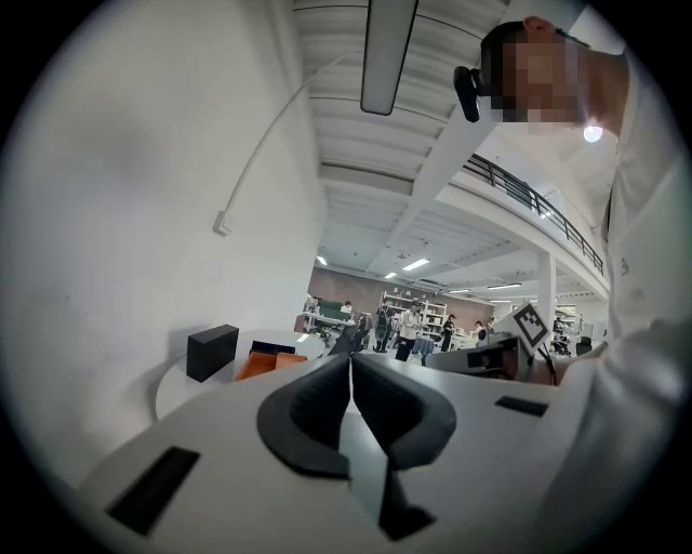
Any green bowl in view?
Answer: no
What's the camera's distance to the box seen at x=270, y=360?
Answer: 0.66 metres
